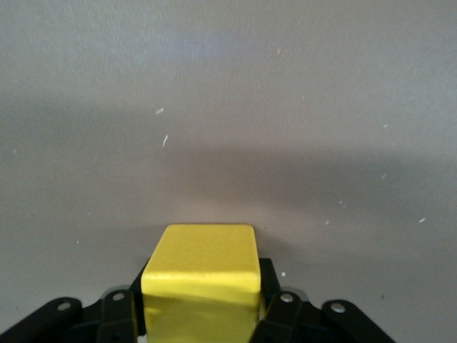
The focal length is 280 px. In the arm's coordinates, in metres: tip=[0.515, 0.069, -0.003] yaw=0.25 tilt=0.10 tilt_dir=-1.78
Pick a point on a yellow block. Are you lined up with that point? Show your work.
Yellow block: pixel (201, 279)
Spot straight below the gripper: (212, 273)
Error right in the picture ≈ 0.001 m
Error up in the picture ≈ 0.024 m (measured parallel to the ground, though from here the point appears below the landing spot)
Picture right, in the arm's axes = (cos(yaw), sin(yaw)) = (cos(0.25), sin(0.25)) = (0.969, 0.247)
Picture up, in the arm's axes = (-sin(yaw), cos(yaw)) = (-0.247, 0.969)
Move = error right × picture right + error up × picture up = 0.001 × (0.969, 0.247) + 0.024 × (-0.247, 0.969) = (-0.005, 0.024) m
New position = tip + move = (0.515, 0.069) + (-0.005, 0.024) = (0.510, 0.093) m
Length of the move = √((-0.005)² + 0.024²) = 0.025 m
Lined up (within 0.02 m)? 0.025 ≥ 0.02, so no
